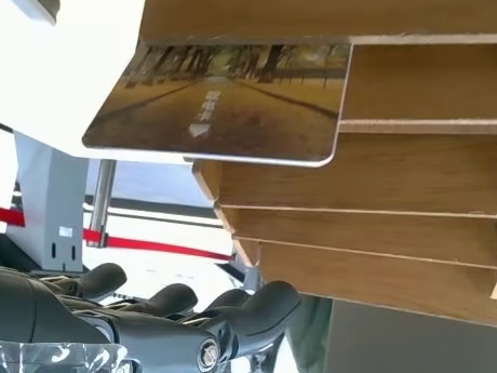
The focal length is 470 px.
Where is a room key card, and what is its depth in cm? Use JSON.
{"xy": [222, 101], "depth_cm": 10.0}
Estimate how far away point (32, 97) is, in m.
0.457
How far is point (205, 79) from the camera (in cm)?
10.6
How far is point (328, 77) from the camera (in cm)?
9.7
